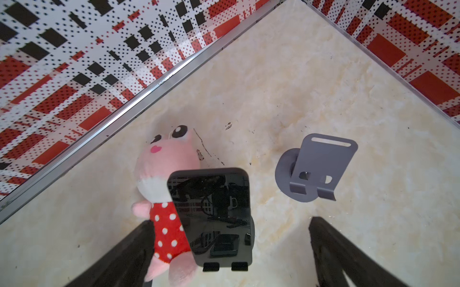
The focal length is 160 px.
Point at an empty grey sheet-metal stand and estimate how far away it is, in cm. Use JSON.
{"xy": [316, 168], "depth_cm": 20.6}
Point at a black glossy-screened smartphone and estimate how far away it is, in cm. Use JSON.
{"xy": [214, 218], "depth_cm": 15.7}
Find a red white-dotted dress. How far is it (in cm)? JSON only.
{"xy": [166, 237], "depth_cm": 21.7}
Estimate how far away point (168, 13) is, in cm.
29.7
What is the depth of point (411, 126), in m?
0.28
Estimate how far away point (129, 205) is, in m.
0.30
